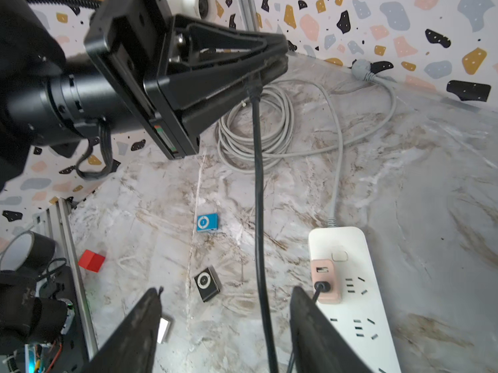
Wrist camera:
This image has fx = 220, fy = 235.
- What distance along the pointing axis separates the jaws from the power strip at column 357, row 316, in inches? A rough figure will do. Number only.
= 4
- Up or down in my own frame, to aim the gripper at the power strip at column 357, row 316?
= down
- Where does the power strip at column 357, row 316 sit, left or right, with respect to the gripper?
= right
